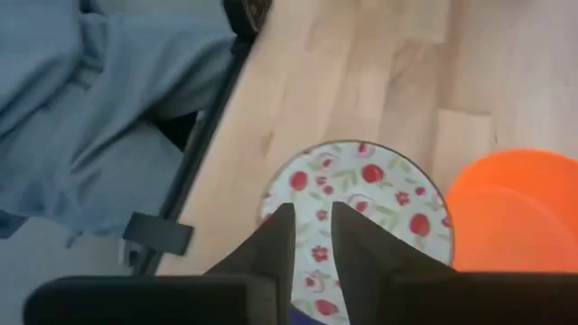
- Is the gap between the camera and the spot at pixel (475, 258) smaller than 42 centimetres? Reply YES or NO.
- YES
- camera to the spot at pixel (564, 98) distance pls
- about 26.1 centimetres
- The spot at pixel (535, 247): less than 15 centimetres from camera? Reply YES or NO.
- NO
- Checking: how far is the spot at pixel (498, 201) from my camera right now?
- about 22.9 centimetres
- Which one is closer to the lens, the spot at pixel (297, 41) or the spot at pixel (187, 18), in this image?
- the spot at pixel (297, 41)
- what's the real distance the spot at pixel (187, 18) to the spot at pixel (475, 258)
- about 67.9 centimetres
- From the camera, how far is the spot at pixel (545, 103)?
- about 26.2 centimetres
